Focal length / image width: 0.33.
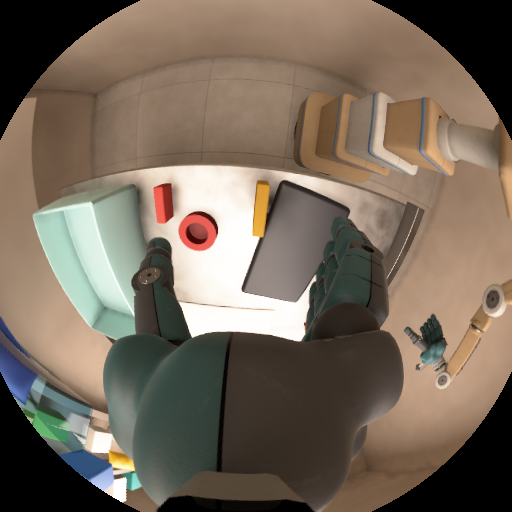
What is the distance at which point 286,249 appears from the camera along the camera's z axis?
0.342 metres

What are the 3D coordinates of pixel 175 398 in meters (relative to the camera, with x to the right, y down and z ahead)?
(-0.013, 0.023, 0.018)

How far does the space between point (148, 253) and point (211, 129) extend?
110.4 centimetres

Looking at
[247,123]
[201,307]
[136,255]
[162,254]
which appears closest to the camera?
[162,254]

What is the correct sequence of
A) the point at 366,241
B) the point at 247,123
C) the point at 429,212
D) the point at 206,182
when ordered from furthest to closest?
the point at 429,212 > the point at 247,123 > the point at 206,182 > the point at 366,241

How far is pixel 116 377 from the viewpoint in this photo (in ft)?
0.091

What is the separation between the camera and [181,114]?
2.529ft

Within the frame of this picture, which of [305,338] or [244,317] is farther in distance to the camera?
[244,317]

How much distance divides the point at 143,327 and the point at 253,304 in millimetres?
408

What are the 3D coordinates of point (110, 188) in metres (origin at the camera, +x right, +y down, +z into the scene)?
(-0.300, -0.139, 0.237)

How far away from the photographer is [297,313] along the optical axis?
0.493m

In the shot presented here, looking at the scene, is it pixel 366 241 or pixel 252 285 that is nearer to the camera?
pixel 366 241

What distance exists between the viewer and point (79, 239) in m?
0.324

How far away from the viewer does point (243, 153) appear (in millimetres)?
957

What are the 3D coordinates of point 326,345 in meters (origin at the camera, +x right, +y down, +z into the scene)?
(0.019, 0.024, 0.038)

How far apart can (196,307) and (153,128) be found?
1232 mm

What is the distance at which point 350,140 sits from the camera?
0.488 m

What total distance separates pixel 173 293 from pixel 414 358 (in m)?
2.433

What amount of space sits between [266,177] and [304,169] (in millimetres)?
909

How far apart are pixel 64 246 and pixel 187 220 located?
0.483 metres

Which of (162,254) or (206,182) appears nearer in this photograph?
(162,254)

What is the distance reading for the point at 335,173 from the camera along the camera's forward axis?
84.4 cm

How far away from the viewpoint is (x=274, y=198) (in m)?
0.293
